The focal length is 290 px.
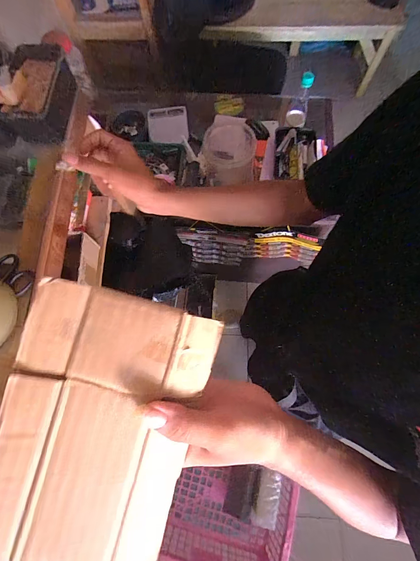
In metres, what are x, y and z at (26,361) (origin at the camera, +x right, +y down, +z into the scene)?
(-0.107, 0.047, 0.167)

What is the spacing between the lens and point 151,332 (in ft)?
0.592

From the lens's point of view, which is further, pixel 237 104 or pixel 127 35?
pixel 127 35

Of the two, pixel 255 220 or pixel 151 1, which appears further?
pixel 151 1

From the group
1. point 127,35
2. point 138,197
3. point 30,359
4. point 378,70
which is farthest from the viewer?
point 378,70

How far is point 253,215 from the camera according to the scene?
0.475 metres

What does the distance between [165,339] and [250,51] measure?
2304 mm

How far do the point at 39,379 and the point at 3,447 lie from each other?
0.142 feet

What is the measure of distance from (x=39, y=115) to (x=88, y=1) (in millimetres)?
1181

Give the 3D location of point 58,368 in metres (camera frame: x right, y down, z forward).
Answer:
(-0.092, 0.053, 0.173)

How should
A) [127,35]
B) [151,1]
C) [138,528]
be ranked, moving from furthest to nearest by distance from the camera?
1. [127,35]
2. [151,1]
3. [138,528]

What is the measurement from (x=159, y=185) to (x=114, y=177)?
63mm

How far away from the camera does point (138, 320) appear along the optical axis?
180mm

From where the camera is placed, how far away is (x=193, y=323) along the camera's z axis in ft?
0.611

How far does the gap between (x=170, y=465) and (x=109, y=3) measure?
166.5 cm

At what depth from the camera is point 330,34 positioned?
1926 millimetres

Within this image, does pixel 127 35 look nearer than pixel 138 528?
No

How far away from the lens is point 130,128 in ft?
3.423

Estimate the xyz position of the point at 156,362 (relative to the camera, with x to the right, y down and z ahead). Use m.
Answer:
(-0.034, 0.052, 0.182)

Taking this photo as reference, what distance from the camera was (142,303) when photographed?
18.2 centimetres

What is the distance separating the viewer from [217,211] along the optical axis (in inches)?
18.18

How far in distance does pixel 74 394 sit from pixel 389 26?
2863 mm

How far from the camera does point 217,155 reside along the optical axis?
0.968m
